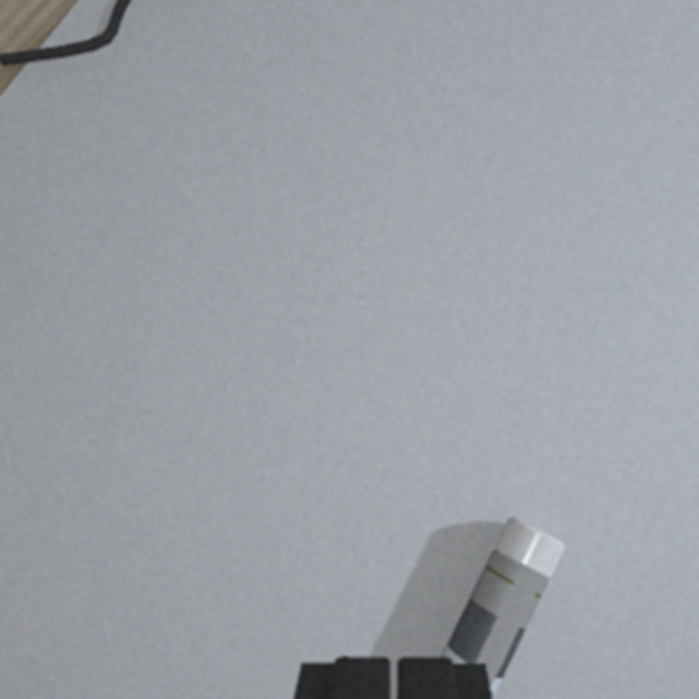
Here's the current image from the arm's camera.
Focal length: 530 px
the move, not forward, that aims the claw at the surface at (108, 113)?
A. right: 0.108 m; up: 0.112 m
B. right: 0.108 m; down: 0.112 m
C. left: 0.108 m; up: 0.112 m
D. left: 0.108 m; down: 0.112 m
C
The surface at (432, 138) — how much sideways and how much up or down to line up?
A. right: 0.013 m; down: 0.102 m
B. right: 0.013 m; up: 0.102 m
B
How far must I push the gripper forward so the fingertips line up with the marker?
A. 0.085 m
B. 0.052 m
B
